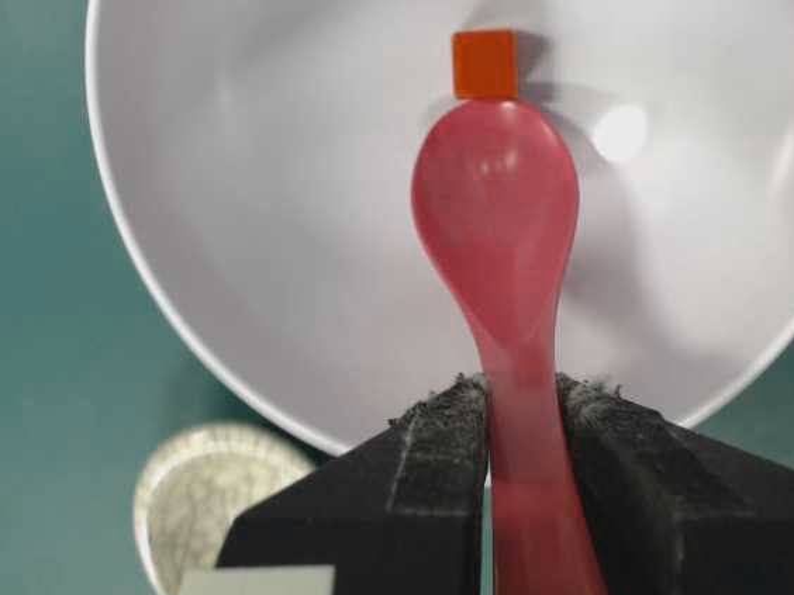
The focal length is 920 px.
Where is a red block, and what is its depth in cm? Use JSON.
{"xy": [486, 64], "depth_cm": 20.8}
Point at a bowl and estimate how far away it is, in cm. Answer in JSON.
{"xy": [255, 211], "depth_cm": 21.7}
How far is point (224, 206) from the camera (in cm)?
21.0
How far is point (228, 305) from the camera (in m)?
0.205
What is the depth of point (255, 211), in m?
0.217
